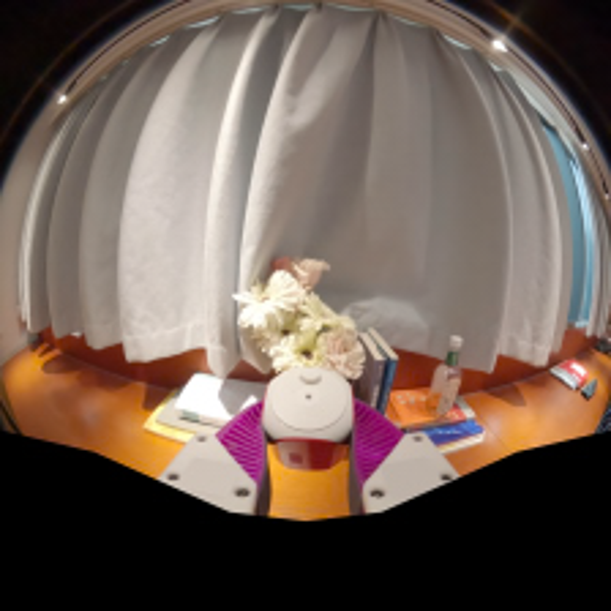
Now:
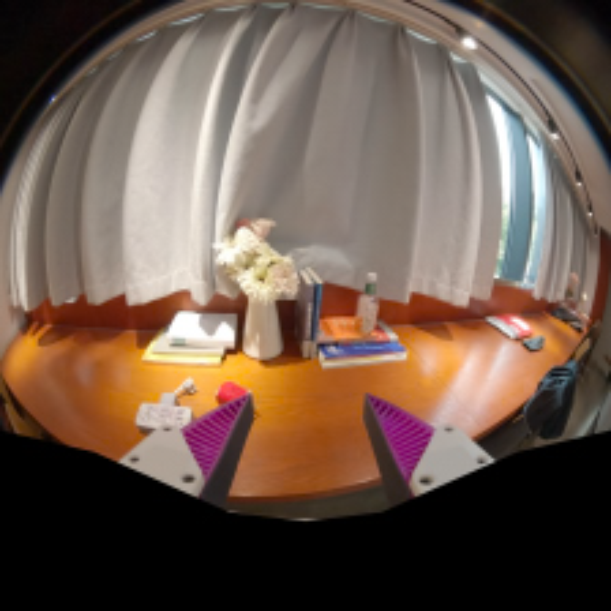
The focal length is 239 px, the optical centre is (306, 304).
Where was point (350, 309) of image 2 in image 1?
[421, 382]
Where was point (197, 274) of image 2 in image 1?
[213, 335]
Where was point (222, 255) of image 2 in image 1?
[247, 311]
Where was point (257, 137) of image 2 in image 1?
[299, 138]
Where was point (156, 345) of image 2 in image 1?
[163, 413]
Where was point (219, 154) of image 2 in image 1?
[246, 162]
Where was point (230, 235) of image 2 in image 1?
[262, 282]
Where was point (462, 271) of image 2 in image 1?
[544, 323]
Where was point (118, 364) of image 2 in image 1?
[117, 424]
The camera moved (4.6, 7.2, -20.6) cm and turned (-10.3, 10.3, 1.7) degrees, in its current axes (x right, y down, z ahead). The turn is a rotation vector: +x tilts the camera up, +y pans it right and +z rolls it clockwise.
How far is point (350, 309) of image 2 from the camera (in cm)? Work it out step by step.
Match in image 1: (421, 382)
Lens distortion: too large to triangulate
Depth by eye ≈ 88.4 cm
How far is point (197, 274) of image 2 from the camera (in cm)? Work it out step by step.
Match in image 1: (213, 335)
Lens distortion: too large to triangulate
Depth by eye ≈ 59.1 cm
